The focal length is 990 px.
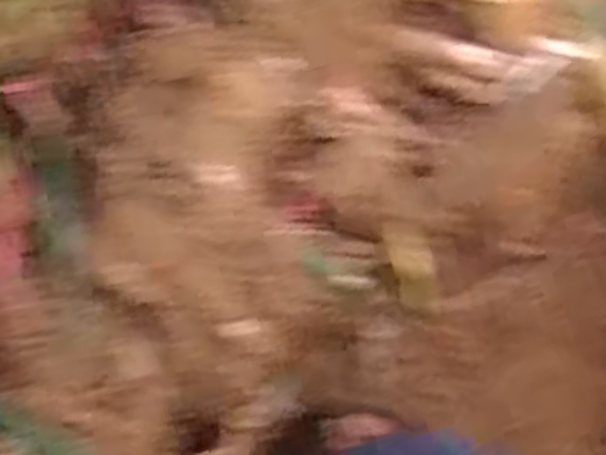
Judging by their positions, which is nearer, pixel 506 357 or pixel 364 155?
pixel 364 155

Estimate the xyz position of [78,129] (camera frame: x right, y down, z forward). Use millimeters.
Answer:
(-186, -81, 814)

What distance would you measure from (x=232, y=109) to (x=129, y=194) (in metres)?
0.11

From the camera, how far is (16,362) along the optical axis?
83.7 centimetres

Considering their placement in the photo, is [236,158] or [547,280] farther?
[547,280]

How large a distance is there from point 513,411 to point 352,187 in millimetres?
261

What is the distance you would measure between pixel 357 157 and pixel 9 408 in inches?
14.49

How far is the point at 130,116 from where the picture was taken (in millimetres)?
806

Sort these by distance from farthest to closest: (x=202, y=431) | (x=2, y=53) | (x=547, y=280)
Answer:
(x=547, y=280)
(x=202, y=431)
(x=2, y=53)

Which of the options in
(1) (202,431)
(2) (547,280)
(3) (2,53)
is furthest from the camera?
(2) (547,280)

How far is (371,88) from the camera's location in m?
0.90

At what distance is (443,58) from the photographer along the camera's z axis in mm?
885

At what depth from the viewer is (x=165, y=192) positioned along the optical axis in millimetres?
827

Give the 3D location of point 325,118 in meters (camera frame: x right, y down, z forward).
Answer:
(0.020, -0.096, 0.873)

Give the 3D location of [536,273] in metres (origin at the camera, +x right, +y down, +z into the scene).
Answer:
(0.258, 0.050, 1.117)

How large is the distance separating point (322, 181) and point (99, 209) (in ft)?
0.66

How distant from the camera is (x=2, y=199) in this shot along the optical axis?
83.2 centimetres

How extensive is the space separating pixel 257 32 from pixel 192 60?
57 millimetres

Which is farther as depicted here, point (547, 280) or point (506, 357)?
point (547, 280)

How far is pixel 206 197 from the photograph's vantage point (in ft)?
2.72

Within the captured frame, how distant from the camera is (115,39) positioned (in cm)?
79.7

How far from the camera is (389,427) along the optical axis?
0.90 m

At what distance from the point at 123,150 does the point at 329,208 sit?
0.20 m
